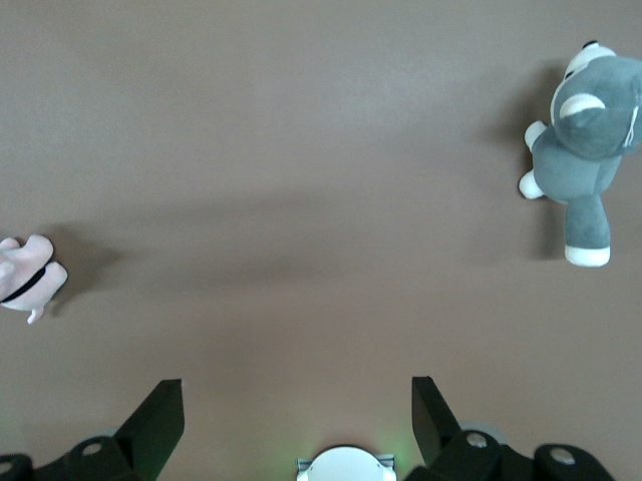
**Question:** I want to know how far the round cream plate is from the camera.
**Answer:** round cream plate not visible

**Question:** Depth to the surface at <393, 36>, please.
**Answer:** 54.5 cm

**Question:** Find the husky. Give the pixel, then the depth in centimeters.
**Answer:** <582, 150>, 46.9 cm

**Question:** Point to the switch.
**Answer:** switch not visible

